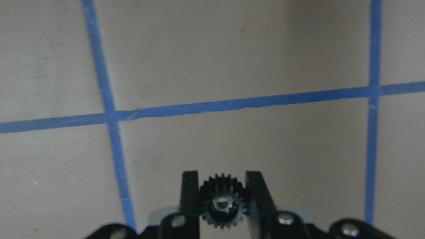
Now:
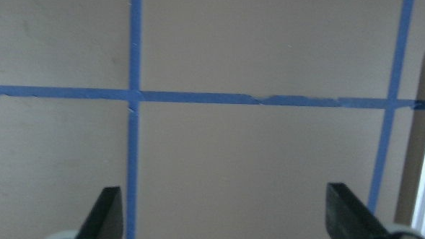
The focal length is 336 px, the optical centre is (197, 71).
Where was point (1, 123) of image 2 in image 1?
[244, 137]
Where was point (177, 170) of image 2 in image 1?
[414, 157]
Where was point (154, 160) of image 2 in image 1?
[392, 151]
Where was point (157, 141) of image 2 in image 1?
[396, 131]
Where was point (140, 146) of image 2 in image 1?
[379, 139]
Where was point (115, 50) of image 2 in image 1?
[356, 48]
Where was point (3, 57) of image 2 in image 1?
[246, 72]
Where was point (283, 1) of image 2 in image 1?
out of view
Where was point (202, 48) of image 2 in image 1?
out of view
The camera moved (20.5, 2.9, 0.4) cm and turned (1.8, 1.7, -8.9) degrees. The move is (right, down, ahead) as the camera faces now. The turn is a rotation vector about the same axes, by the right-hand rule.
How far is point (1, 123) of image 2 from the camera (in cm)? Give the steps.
Same point in image 1: (244, 137)
Lens distortion: small
Without the rotation = (244, 137) rotated by (-1.8, -1.7, 8.9) degrees = (223, 154)
Shift in x = 223 - 1 = 222 px
Pixels from centre = 223 - 197 = 26 px
Depth = (focal length * move right - pixels from centre * move ahead) / shift = (336 * 20.5 - 26 * 0.4) / 222 = (6888 - 10.4) / 222 = 6877.6 / 222 = 31.0 cm
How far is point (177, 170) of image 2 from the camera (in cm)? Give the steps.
Same point in image 1: (414, 157)
Lens distortion: small
Without the rotation = (414, 157) rotated by (-1.8, -1.7, 8.9) degrees = (386, 198)
Shift in x = 386 - 177 = 209 px
Pixels from centre = 386 - 197 = 189 px
Depth = (focal length * move right - pixels from centre * move ahead) / shift = (336 * 20.5 - 189 * 0.4) / 209 = (6888 - 75.6) / 209 = 6812.4 / 209 = 32.6 cm
